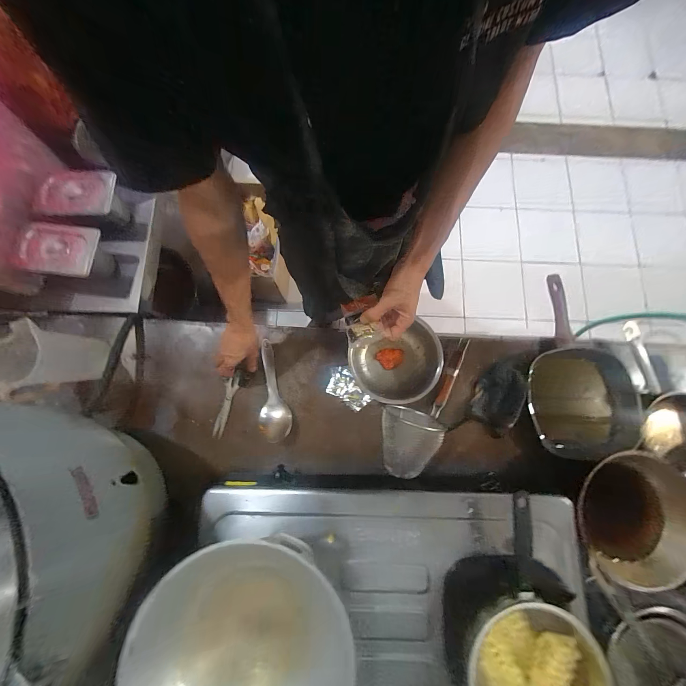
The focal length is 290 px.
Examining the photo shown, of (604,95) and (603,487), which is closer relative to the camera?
(603,487)

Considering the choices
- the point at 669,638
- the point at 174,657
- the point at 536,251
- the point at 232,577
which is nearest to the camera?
the point at 174,657

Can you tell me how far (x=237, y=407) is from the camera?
0.702m

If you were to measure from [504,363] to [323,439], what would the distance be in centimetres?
46.1

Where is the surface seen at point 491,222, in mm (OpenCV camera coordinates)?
(781, -633, 1520)

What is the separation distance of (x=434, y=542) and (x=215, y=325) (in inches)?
26.23

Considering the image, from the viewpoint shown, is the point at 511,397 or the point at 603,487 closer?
the point at 511,397

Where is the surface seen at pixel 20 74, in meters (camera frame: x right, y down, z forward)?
(-0.695, -0.578, 0.624)

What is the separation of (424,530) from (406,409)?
9.37 inches

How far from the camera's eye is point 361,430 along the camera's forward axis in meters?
0.683

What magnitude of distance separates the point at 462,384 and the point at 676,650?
2.105 ft

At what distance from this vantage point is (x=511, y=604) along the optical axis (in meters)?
0.438

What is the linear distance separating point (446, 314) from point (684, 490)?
40.15 inches

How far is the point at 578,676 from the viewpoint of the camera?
17.16 inches

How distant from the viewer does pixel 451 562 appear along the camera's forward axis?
1.699 feet

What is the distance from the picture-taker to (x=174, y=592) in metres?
0.482

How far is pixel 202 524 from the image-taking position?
0.540m

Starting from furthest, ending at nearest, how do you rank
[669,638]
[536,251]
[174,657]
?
[536,251], [669,638], [174,657]

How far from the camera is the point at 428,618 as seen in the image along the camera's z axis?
503mm

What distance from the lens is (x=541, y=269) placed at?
5.414 feet

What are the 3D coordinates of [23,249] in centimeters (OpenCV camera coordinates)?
(-71.1, -20.7, 64.5)

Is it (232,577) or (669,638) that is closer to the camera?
(232,577)

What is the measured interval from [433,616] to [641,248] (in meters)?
2.080
